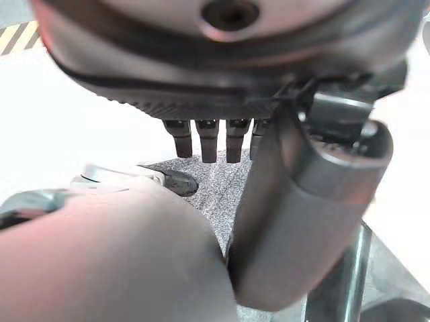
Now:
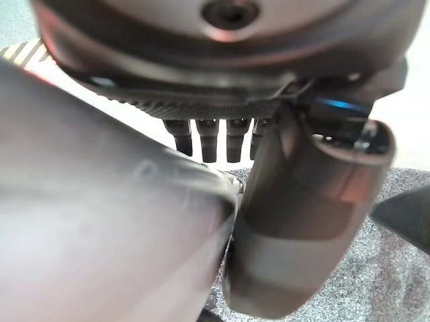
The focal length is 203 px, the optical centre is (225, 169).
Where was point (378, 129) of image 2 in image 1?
on the gripper
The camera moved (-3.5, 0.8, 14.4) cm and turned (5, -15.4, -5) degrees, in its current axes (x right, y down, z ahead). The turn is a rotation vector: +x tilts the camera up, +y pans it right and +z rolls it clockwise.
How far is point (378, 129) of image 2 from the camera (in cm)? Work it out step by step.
Match in image 1: it moves with the camera, so can't triangulate
Estimated depth ≈ 6.2 cm
